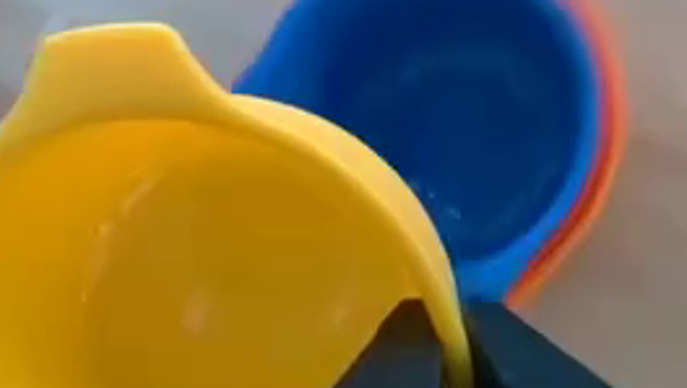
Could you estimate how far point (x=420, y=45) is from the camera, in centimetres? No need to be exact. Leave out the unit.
21
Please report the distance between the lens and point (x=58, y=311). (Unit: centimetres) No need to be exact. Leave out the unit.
13
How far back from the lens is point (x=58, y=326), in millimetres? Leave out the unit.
126
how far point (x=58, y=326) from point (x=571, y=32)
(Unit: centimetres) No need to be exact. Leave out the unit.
11
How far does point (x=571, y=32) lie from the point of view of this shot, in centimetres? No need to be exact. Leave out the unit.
17
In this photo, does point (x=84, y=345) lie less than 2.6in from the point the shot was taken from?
no
